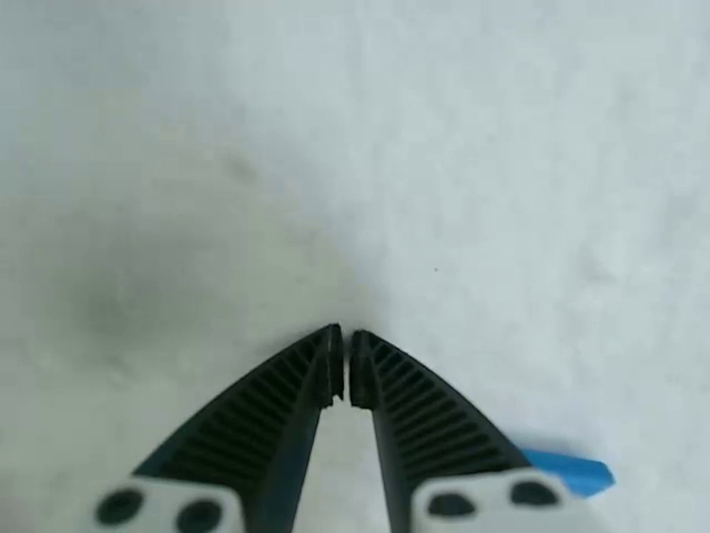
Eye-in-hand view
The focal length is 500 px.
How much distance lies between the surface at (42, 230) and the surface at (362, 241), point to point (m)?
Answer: 0.073
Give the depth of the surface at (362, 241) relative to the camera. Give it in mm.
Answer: 113
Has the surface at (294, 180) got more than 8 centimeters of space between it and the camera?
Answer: Yep
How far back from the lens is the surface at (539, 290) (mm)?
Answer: 115
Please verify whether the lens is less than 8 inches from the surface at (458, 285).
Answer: Yep
